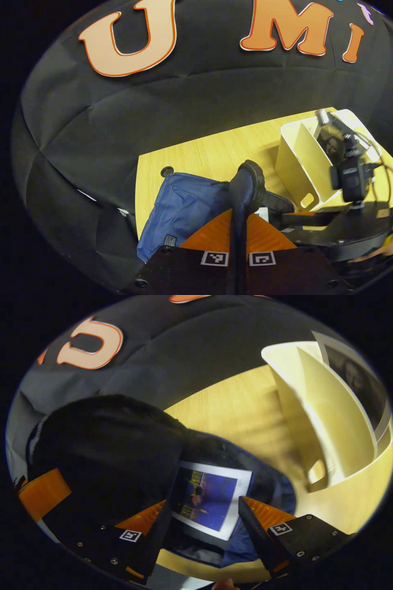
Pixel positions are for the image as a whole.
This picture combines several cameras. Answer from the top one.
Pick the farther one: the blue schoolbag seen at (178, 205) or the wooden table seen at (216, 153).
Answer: wooden table
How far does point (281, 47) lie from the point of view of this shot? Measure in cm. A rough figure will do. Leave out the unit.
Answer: 32
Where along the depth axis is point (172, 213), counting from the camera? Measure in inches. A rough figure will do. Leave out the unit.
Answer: 14
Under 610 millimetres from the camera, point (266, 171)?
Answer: yes
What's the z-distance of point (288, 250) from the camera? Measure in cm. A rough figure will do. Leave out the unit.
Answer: 5
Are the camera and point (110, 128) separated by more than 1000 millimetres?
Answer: no
